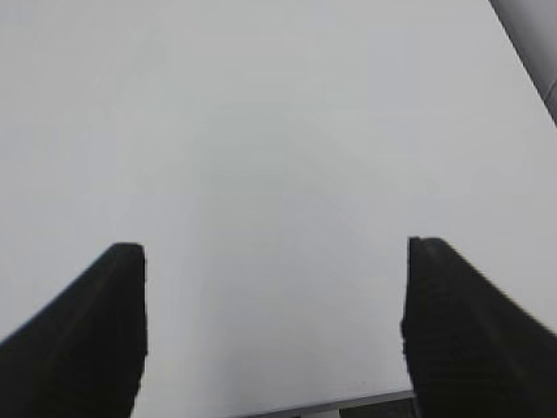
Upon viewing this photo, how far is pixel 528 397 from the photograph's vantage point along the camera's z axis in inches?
2.87

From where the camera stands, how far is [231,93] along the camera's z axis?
45.6 cm

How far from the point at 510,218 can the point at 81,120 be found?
29.1 centimetres

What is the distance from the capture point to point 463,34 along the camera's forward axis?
495mm

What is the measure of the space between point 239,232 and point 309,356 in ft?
0.283

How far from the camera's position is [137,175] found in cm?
41.5

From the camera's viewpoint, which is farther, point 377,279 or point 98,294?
point 377,279

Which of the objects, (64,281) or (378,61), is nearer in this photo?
(64,281)

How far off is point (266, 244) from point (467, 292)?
0.301 m

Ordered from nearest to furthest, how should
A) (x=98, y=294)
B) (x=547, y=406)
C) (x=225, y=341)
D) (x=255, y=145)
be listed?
(x=547, y=406)
(x=98, y=294)
(x=225, y=341)
(x=255, y=145)

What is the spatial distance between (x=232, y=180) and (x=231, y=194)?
0.011m

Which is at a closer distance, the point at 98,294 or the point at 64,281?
the point at 98,294

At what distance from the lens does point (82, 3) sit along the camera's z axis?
1.620 ft

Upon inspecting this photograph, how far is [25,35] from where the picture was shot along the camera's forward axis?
18.59 inches

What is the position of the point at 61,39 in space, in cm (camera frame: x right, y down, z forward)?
(-16.2, -12.7, 47.2)

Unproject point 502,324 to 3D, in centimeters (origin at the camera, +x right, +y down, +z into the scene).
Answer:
(3.0, 1.6, 8.8)

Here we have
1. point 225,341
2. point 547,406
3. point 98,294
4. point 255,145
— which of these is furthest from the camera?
point 255,145

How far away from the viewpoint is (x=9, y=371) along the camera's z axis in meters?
0.079

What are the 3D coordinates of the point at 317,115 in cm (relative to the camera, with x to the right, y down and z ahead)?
(2.8, -6.6, 44.8)

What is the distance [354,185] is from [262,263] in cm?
8.2

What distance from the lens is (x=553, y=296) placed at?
38.0 centimetres

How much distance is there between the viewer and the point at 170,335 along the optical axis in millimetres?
364

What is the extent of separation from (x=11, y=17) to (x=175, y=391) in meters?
0.312
